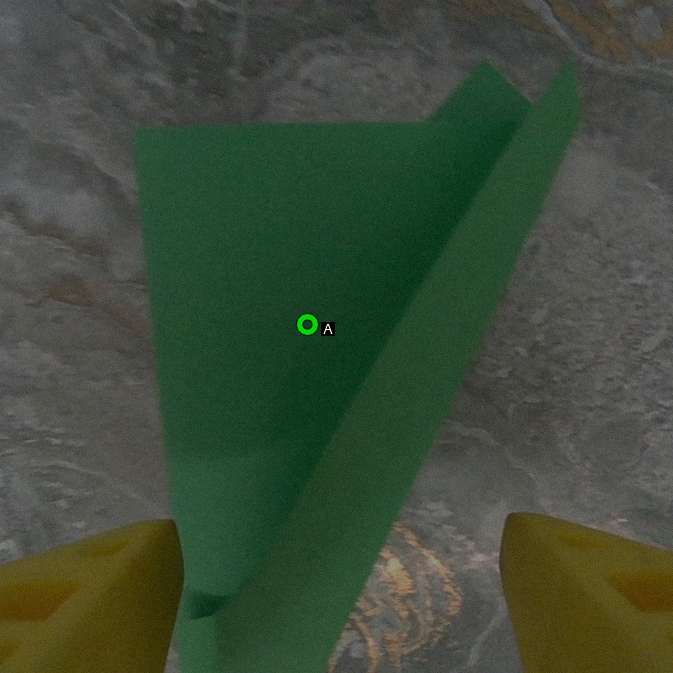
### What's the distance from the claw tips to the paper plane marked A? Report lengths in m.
0.04 m

